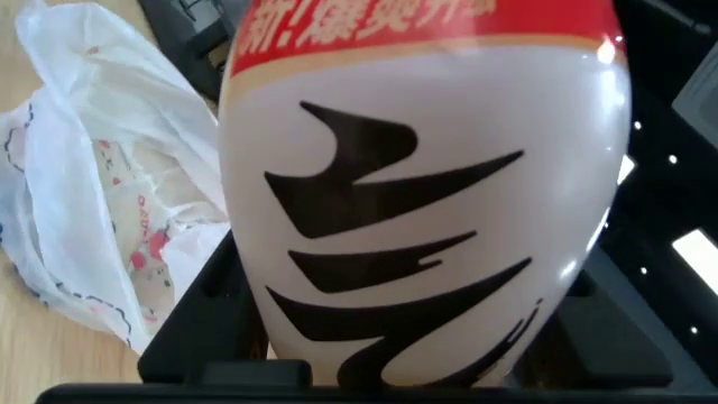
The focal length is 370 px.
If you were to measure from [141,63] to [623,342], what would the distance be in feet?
1.493

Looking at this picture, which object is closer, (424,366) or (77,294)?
(424,366)

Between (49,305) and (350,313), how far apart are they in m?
0.275

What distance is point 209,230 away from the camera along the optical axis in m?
0.365

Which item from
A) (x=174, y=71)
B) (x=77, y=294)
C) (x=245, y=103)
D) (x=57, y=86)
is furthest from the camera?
(x=174, y=71)

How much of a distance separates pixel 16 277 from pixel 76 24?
231 mm

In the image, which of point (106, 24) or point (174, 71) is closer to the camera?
point (106, 24)

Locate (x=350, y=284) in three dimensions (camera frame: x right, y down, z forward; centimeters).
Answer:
(-0.1, 1.4, 6.1)

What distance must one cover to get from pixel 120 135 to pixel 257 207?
1.372ft

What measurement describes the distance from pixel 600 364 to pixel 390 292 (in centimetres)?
4.0

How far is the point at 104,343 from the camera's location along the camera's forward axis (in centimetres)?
26.8

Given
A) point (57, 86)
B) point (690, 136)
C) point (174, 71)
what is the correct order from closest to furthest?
point (57, 86) → point (174, 71) → point (690, 136)

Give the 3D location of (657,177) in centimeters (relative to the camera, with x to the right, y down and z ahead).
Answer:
(270.2, -22.6, 327.4)

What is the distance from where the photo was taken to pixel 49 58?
291mm

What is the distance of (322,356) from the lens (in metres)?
0.072

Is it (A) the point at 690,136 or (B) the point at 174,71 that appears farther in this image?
(A) the point at 690,136

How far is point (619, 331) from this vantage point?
0.071 meters

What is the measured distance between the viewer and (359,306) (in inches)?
2.48

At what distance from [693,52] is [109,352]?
3.939 metres

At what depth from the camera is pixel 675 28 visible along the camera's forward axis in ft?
9.368

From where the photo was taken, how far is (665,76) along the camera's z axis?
2.994 m

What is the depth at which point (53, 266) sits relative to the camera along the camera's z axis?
23.9 centimetres

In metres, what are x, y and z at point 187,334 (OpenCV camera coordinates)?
(-0.033, 0.026, 0.072)
